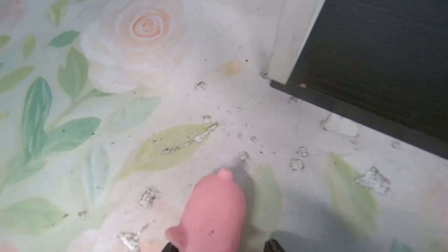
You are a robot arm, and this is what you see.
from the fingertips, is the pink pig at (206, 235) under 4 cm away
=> yep
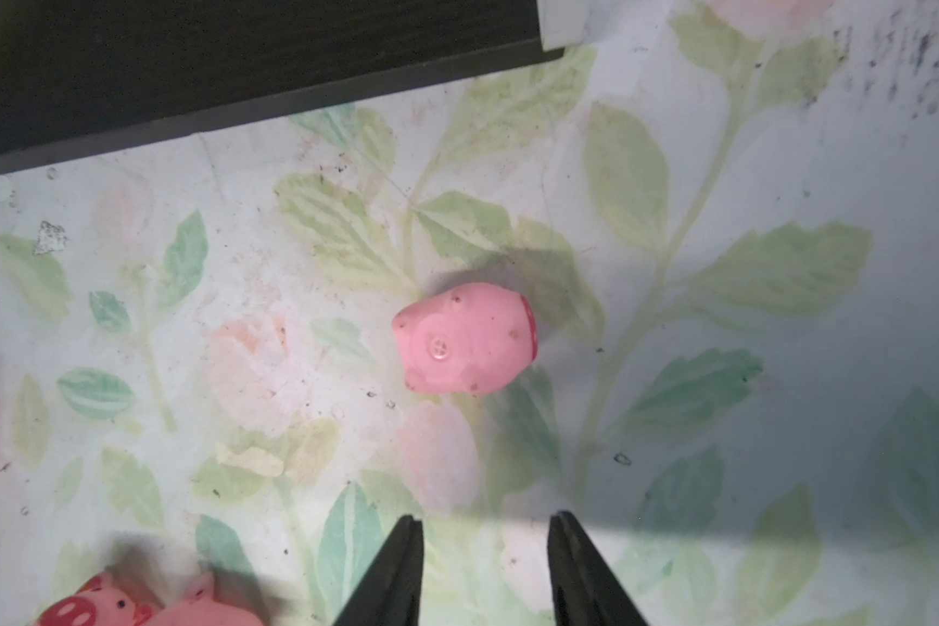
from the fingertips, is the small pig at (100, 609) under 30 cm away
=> yep
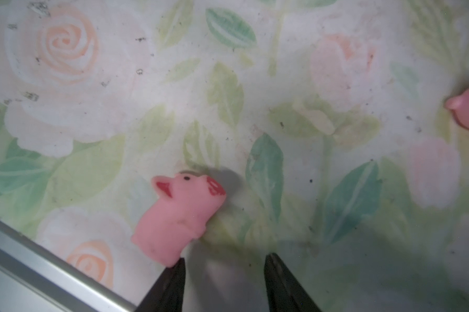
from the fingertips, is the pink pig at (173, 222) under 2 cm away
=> nope
